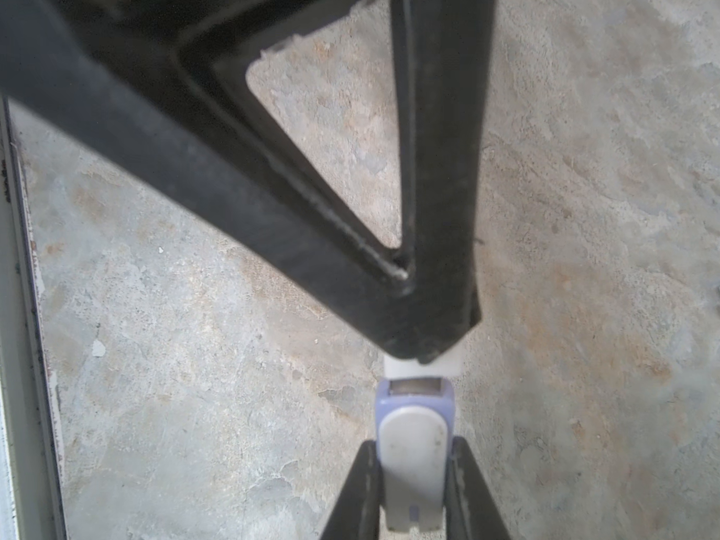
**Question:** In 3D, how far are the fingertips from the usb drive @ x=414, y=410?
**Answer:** approx 0.024 meters

